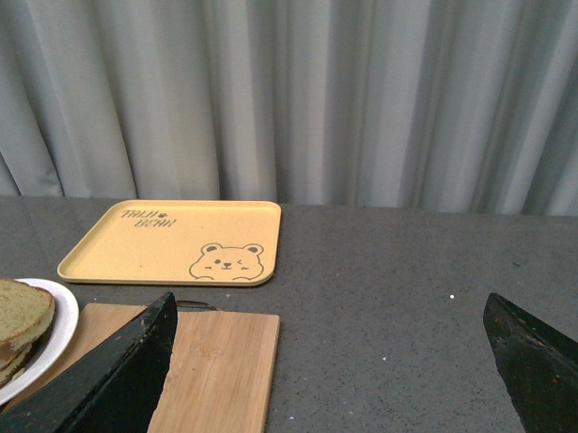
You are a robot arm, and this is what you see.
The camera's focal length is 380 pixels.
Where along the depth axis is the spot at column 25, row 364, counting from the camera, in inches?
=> Approximately 15.1 in.
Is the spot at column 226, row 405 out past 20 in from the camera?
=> No.
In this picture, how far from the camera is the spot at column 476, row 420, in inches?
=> Approximately 13.5 in.
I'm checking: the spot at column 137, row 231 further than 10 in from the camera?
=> Yes.
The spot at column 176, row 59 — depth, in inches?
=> Approximately 23.3 in.
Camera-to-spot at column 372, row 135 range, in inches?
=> Approximately 26.5 in.
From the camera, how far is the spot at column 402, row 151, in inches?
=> Approximately 25.9 in.
